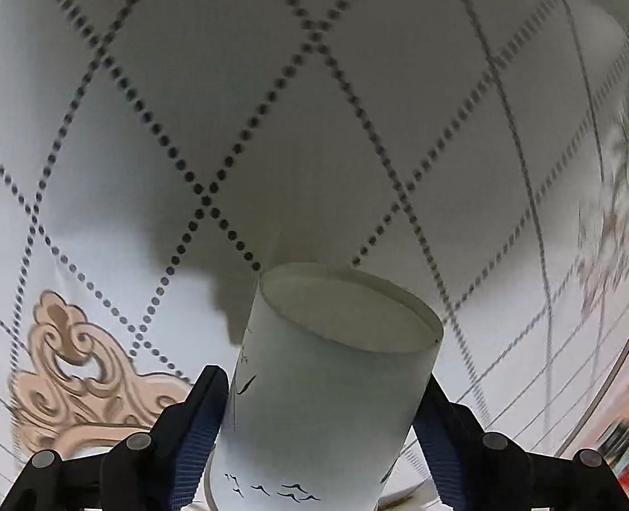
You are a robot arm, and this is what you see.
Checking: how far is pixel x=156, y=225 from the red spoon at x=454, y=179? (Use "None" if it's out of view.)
None
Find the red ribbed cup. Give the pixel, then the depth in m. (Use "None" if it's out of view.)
None
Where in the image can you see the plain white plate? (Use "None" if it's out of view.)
None
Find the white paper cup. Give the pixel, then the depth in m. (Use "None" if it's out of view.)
x=318, y=407, 0.075 meters
